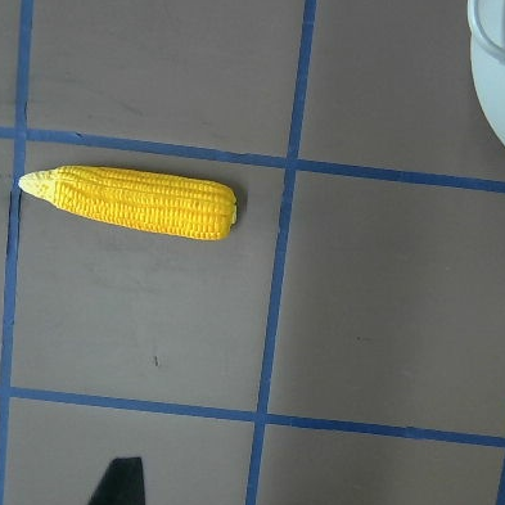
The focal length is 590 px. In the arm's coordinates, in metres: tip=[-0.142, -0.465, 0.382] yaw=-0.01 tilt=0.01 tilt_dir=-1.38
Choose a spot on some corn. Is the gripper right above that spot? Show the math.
Corn: pixel (130, 198)
Going straight down, the gripper lands at: (287, 267)
Offset right in the picture ≈ -0.129 m
Offset up in the picture ≈ 0.065 m
Picture right, in the arm's axes = (cos(yaw), sin(yaw)) = (cos(-0.01), sin(-0.01)) = (1.000, -0.010)
Picture up, in the arm's axes = (-sin(yaw), cos(yaw)) = (0.010, 1.000)
Move = offset right × picture right + offset up × picture up = -0.129 × (1.000, -0.010) + 0.065 × (0.010, 1.000) = (-0.128, 0.066) m
New position = tip + move = (-0.142, -0.465) + (-0.128, 0.066) = (-0.270, -0.399) m
Distance to move = √((-0.128)² + 0.066²) = 0.144 m
Lined up (within 0.02 m)? 0.144 ≥ 0.02, so no
